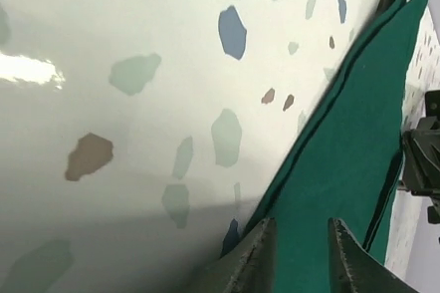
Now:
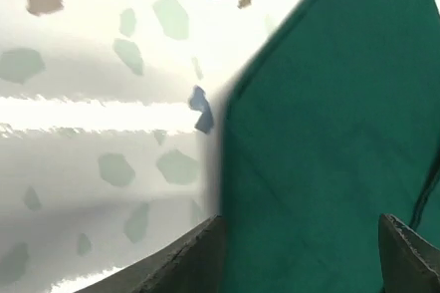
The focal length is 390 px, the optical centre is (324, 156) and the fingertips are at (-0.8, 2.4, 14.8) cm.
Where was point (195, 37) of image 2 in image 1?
[243, 158]
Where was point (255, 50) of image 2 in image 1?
[287, 154]
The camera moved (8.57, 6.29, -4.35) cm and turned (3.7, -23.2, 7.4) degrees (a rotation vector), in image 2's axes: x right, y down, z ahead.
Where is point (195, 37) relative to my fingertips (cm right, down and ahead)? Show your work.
Match in image 1: (243, 158)
Lens distortion: small
Without the rotation = (243, 158) rotated by (-3.7, 23.2, -7.4) degrees = (405, 184)
Shift in x = 405 - 195 = 210 px
Pixels from centre = 405 - 324 = 81 px
Depth = (focal length * move right - pixels from centre * move ahead) / shift = (390 * 8.57 - 81 * (-4.35)) / 210 = (3342.3 - (-352.35)) / 210 = 3694.65 / 210 = 17.6 cm
Right of the camera = (x - centre x) * depth / focal length = (195 - 324) * 17.6 / 390 = -5.8 cm
Down from the camera = (y - centre y) * depth / focal length = (37 - 156) * 17.6 / 390 = -5.4 cm
Offset = (right, down, depth) - fingertips = (-5.8, -5.4, 17.6) - (-0.8, 2.4, 14.8) = (-5.0, -7.8, 2.8) cm
Between the fingers? no
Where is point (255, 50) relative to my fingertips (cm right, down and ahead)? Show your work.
Match in image 1: (287, 154)
Lens distortion: small
Without the rotation = (287, 154) rotated by (-3.7, 23.2, -7.4) degrees = (451, 174)
Shift in x = 451 - 255 = 196 px
Pixels from centre = 451 - 324 = 127 px
Depth = (focal length * move right - pixels from centre * move ahead) / shift = (390 * 8.57 - 127 * (-4.35)) / 196 = (3342.3 - (-552.45)) / 196 = 3894.75 / 196 = 19.9 cm
Right of the camera = (x - centre x) * depth / focal length = (255 - 324) * 19.9 / 390 = -3.5 cm
Down from the camera = (y - centre y) * depth / focal length = (50 - 156) * 19.9 / 390 = -5.4 cm
Offset = (right, down, depth) - fingertips = (-3.5, -5.4, 19.9) - (-0.8, 2.4, 14.8) = (-2.7, -7.8, 5.1) cm
Between the fingers? no
